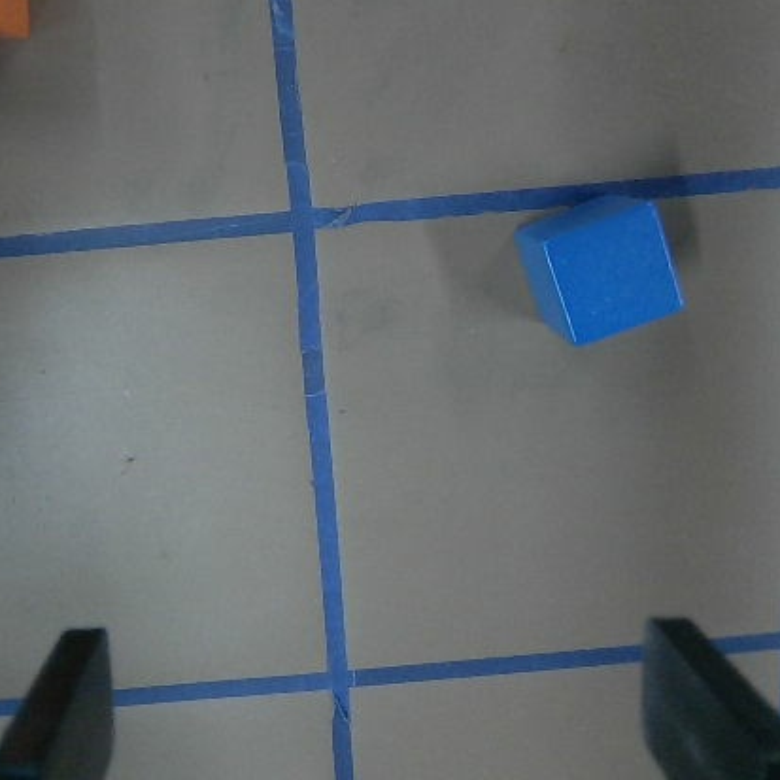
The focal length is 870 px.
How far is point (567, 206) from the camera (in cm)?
40.6
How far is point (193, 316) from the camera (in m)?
0.414
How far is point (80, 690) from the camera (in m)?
0.127
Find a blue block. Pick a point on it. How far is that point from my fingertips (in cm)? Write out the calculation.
Where the fingertips would meet: at (372, 649), depth ≈ 16.0 cm
Blue block: at (597, 259), depth ≈ 36.2 cm
Forward = object depth − fingertip depth = 36.2 − 16.0 = 20.2 cm
Right of the fingertips ≈ 10.7 cm
Down from the fingertips ≈ -8.5 cm
Distance = √(forward² + right² + down²) = √(20.2² + 10.7² + (-8.5)²) = 24.4 cm
